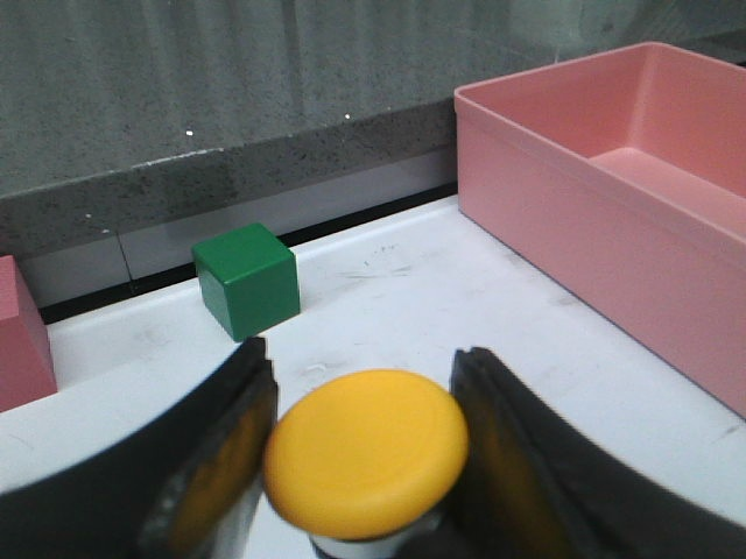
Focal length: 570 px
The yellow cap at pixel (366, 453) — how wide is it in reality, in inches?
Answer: 1.5
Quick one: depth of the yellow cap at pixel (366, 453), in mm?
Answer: 98
